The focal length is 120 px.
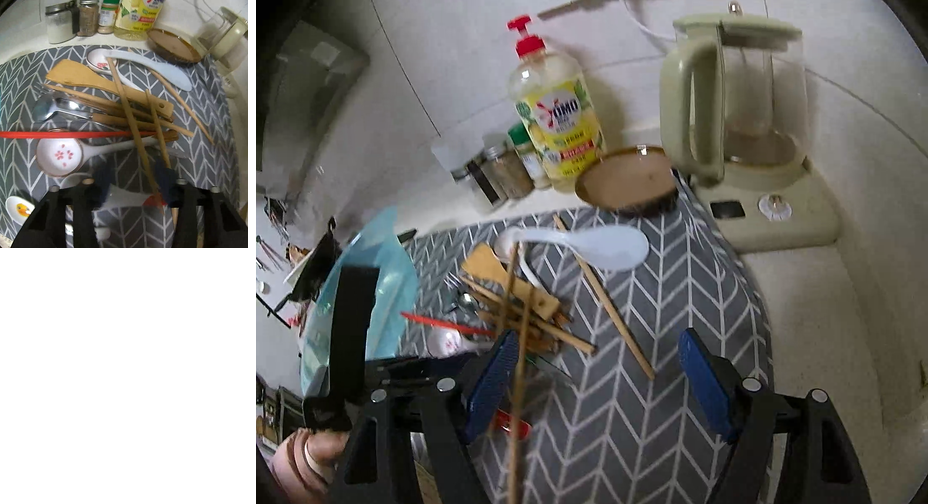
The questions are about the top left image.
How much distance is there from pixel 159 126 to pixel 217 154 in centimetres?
12.5

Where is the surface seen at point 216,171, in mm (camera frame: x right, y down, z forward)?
(145, 75, 132)

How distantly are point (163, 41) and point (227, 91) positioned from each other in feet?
0.632

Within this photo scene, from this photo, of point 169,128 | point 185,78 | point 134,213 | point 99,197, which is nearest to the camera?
point 99,197

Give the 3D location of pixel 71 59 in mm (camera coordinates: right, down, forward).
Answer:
(-91, -109, 163)

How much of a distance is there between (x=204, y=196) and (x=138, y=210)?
7.3 cm

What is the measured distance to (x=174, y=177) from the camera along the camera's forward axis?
0.256 ft

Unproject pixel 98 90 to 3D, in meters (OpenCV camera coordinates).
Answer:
(-0.034, -0.044, 0.147)

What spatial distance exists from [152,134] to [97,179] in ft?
0.250

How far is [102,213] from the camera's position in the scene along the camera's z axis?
0.093 meters

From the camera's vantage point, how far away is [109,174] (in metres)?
0.091

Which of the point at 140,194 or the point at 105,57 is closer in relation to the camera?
the point at 140,194

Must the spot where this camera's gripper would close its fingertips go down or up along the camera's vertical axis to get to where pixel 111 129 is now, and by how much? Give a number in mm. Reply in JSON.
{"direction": "up", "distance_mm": 34}

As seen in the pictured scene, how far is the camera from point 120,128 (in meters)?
0.132

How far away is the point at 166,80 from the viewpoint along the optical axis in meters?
0.181

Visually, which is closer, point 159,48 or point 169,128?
point 169,128

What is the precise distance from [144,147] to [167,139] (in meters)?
0.030

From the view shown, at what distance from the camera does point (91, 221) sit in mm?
45

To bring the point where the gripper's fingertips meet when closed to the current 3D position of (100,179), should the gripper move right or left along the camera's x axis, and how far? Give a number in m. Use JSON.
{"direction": "left", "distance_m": 0.031}

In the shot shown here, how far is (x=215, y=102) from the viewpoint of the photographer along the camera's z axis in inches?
7.63

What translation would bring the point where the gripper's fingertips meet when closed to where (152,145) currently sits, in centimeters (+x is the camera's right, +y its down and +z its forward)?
(2.1, -1.6, 0.1)

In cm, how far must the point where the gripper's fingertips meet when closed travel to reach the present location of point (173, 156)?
4.8

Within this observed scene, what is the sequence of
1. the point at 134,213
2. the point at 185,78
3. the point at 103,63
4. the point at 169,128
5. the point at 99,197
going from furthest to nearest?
the point at 185,78, the point at 103,63, the point at 169,128, the point at 134,213, the point at 99,197

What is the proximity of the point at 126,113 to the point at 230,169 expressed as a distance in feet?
0.710

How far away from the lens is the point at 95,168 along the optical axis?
0.111 meters

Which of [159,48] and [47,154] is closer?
[47,154]

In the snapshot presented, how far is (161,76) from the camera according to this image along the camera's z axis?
0.180 metres
